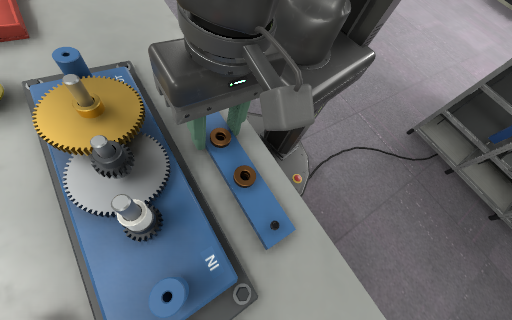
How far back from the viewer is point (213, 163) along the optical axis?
275mm

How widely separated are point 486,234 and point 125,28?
84.51 inches

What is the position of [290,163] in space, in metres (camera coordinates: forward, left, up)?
(1.051, -0.167, -0.017)

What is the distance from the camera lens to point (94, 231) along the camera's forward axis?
0.20 meters

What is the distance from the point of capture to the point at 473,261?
1.31m

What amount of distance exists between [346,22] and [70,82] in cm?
57.6

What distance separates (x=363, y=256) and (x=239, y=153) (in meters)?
1.21

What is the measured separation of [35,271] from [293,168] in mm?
931

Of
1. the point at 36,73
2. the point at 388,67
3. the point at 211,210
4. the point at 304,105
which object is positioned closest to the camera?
the point at 304,105

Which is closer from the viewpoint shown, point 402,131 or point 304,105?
point 304,105

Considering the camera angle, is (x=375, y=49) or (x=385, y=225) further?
(x=375, y=49)

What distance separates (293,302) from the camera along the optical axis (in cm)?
22.2

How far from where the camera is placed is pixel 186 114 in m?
0.18

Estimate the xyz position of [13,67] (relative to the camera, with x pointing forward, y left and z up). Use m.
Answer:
(0.276, 0.309, 0.118)

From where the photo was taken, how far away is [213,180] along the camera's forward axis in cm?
26.4

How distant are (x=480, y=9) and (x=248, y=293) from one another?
5.47 meters

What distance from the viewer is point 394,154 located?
5.111 ft

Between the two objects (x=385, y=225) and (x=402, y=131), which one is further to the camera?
(x=402, y=131)

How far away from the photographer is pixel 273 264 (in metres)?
0.23

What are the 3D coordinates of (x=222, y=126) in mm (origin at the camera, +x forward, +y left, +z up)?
(291, 45, 45)

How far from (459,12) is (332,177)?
151.95 inches

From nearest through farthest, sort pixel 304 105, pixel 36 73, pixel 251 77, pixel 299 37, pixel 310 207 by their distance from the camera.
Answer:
pixel 304 105 < pixel 251 77 < pixel 36 73 < pixel 299 37 < pixel 310 207

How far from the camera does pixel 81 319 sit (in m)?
0.18
